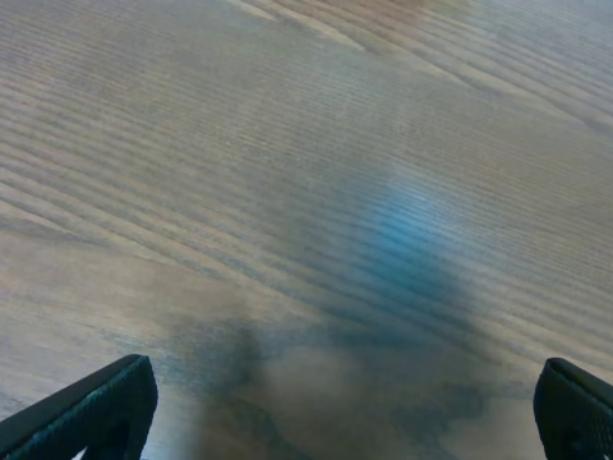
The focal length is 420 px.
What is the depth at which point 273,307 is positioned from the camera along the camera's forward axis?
0.614 ft

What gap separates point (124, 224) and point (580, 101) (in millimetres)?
303

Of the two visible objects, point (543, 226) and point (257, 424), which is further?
point (543, 226)

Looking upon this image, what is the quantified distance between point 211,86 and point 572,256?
225 mm

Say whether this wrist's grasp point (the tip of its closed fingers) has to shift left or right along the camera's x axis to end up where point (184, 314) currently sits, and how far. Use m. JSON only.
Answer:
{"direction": "left", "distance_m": 0.059}

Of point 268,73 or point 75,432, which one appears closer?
point 75,432

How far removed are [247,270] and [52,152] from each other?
4.46 inches

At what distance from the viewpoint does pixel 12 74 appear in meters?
0.232

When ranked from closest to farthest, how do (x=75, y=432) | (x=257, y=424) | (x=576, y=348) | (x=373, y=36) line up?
(x=75, y=432) → (x=257, y=424) → (x=576, y=348) → (x=373, y=36)

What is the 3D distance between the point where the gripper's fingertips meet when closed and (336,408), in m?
0.085

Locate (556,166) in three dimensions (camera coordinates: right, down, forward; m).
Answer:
(0.156, -0.040, 0.246)

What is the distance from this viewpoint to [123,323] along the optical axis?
17.8 centimetres

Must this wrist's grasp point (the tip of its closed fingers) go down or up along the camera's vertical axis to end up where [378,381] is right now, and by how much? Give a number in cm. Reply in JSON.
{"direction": "down", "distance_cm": 3.1}

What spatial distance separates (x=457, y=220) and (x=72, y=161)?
198mm

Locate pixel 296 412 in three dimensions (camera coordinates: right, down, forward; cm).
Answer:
(-0.4, 7.4, 16.8)

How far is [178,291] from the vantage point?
186 mm

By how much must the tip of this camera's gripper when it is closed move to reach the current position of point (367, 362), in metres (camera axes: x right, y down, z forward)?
(0.019, 0.024, 0.085)

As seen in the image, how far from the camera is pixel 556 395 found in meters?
0.083

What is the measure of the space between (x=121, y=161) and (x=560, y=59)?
1.024 ft

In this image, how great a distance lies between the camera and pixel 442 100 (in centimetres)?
26.2

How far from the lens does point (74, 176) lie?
0.208 m

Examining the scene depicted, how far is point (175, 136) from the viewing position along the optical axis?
22.5 cm

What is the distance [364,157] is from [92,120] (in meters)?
0.144

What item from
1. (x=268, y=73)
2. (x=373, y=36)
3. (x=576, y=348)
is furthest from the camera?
(x=373, y=36)

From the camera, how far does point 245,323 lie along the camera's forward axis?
7.18 inches

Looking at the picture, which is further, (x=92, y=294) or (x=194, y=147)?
(x=194, y=147)

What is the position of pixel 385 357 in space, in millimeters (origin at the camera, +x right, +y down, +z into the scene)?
(35, 56, 181)
